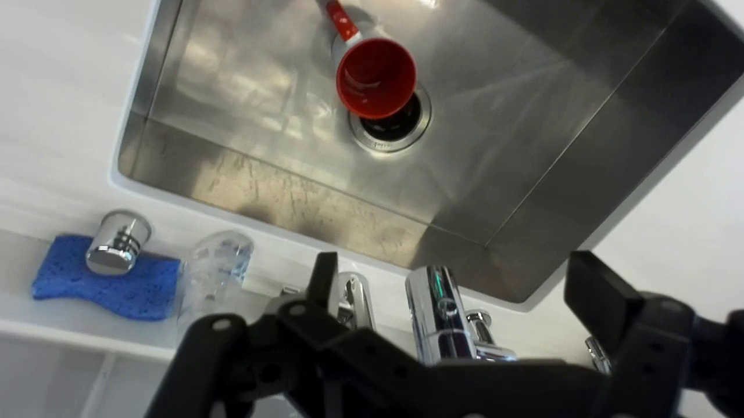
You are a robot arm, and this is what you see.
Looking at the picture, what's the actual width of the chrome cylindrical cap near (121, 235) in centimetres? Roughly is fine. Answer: 4 cm.
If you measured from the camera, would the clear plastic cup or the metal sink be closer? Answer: The clear plastic cup.
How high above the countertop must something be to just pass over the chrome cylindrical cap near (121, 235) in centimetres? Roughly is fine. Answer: 5 cm.
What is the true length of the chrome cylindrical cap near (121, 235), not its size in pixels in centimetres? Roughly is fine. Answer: 7 cm.
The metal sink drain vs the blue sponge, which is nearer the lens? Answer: The blue sponge.
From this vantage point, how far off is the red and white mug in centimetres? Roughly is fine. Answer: 52 cm.
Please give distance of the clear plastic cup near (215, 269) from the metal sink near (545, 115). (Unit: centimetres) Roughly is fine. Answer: 51 cm.
